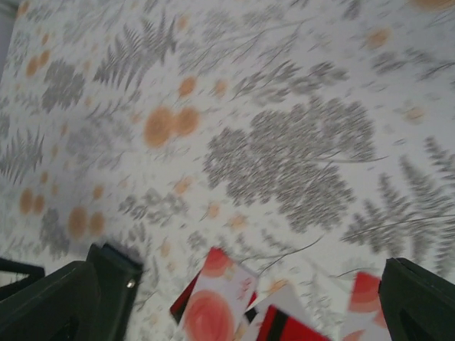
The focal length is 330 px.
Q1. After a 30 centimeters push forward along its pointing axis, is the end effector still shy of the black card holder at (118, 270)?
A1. no

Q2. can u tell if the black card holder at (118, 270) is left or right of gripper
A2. left

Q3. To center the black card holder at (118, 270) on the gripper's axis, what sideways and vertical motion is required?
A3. left by 12.6 centimeters, then down by 17.2 centimeters

